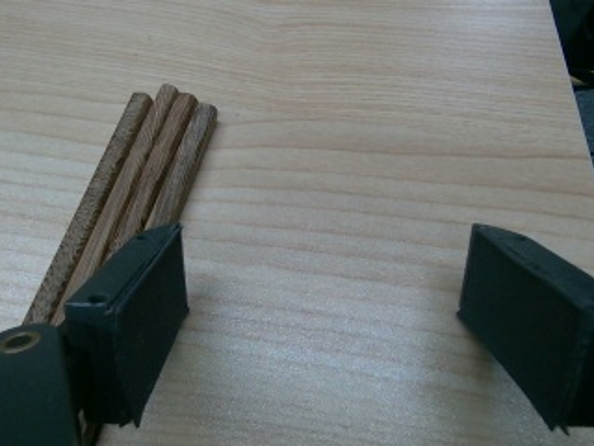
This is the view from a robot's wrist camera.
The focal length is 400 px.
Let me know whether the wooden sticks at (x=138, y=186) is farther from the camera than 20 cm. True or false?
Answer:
false
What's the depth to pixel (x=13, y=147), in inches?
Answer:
Maybe 5.1 in.
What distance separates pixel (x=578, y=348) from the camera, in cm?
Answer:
I'd say 6.3 cm.
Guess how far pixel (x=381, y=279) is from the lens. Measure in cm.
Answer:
10.8 cm or so.
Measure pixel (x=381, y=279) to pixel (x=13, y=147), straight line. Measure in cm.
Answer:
approx 12.4 cm
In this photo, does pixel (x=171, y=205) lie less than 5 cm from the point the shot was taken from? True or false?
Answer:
false
